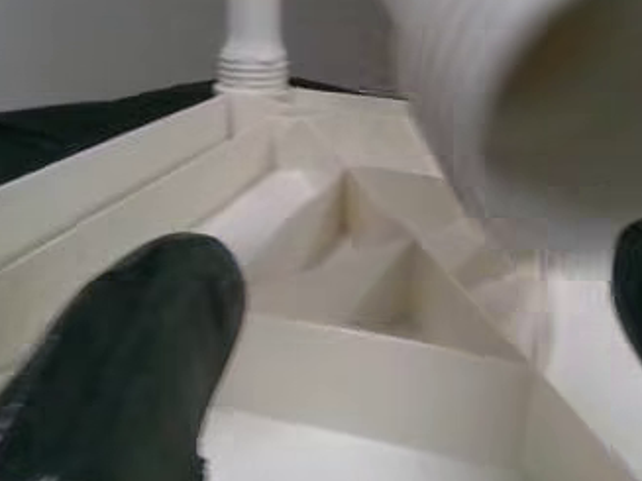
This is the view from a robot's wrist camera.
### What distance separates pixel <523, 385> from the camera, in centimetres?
Depth: 24.5 cm.

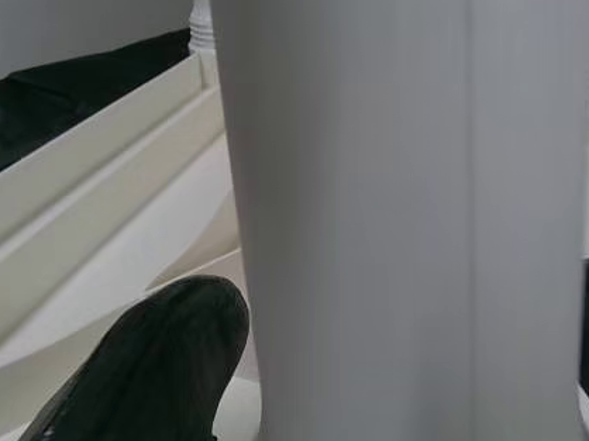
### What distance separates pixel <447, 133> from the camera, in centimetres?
Depth: 6.1 cm.

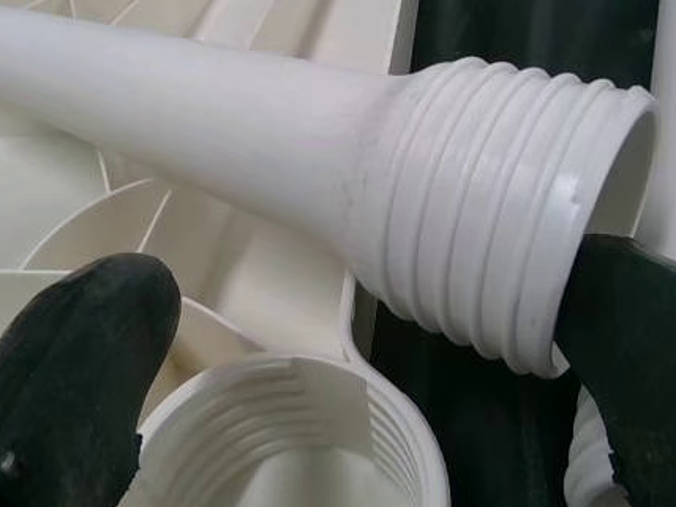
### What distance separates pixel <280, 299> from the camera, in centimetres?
Depth: 15.7 cm.

